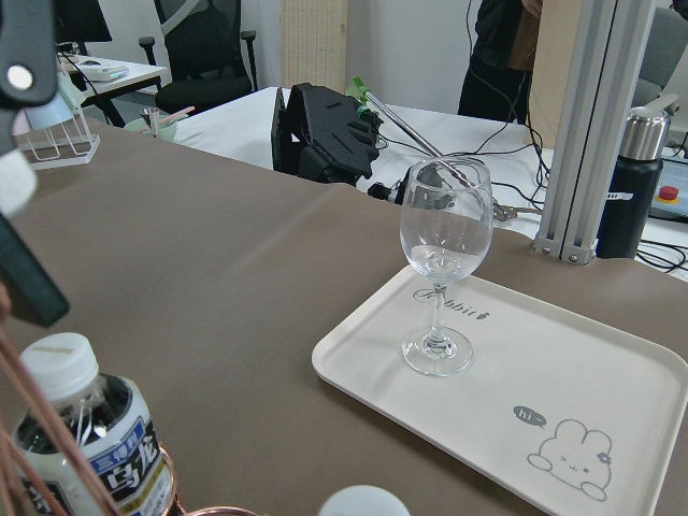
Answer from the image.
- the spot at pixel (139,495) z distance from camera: 24.5 cm
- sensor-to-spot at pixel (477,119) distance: 134.9 cm
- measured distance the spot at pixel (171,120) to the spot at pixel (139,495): 121.7 cm
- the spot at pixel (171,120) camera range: 130.8 cm
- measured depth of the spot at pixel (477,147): 119.1 cm
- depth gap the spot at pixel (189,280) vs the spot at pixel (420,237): 23.3 cm
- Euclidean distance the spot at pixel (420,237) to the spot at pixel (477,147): 87.0 cm
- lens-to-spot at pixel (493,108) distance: 157.9 cm
